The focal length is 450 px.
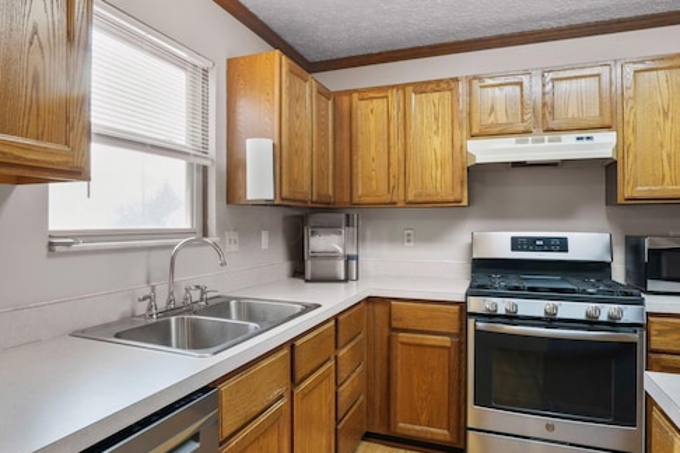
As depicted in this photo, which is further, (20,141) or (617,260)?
(617,260)

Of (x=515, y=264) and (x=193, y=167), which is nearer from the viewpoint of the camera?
(x=193, y=167)

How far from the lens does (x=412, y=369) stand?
7.96ft

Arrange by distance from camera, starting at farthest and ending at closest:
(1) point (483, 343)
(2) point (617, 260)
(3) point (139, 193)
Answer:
(2) point (617, 260) > (1) point (483, 343) > (3) point (139, 193)

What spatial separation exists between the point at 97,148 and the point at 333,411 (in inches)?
59.0

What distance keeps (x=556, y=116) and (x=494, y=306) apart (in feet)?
3.70

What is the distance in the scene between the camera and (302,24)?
2.62m

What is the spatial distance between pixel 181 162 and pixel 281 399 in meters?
1.20

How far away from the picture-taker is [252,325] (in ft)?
5.44

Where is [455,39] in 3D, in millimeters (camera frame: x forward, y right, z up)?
(2894, 731, 1190)

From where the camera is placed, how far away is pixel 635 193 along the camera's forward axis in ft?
7.85

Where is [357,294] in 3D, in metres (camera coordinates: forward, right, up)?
(2.30, 0.09, -0.35)

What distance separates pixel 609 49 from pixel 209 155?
7.83 feet

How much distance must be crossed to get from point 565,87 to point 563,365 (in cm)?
147

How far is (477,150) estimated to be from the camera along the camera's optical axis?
2.56 meters

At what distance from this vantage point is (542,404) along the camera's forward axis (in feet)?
7.14

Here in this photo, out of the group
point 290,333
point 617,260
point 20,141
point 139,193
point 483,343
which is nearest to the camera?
point 20,141

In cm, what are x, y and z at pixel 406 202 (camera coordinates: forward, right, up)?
(277, 40, 15)

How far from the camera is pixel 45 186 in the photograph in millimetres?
1384

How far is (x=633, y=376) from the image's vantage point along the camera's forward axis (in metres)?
2.07

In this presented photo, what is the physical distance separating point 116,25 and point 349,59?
1.79m

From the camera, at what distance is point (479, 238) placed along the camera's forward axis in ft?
9.16

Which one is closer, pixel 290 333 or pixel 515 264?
pixel 290 333
